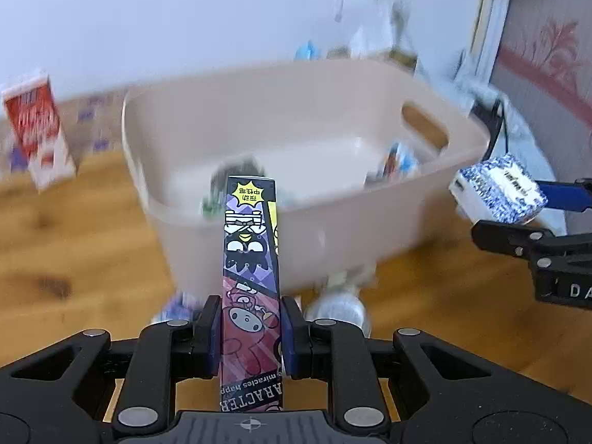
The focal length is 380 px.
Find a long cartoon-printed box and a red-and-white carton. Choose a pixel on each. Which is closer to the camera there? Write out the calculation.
Long cartoon-printed box: at (251, 283), depth ≈ 14.2 cm
Red-and-white carton: at (37, 134), depth ≈ 37.2 cm
Depths: 14.2 < 37.2
Closer to the camera: long cartoon-printed box
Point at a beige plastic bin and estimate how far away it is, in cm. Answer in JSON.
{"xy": [355, 83], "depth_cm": 41.7}
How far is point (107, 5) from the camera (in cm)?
50.8
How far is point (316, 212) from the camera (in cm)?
23.1
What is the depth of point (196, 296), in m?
0.277
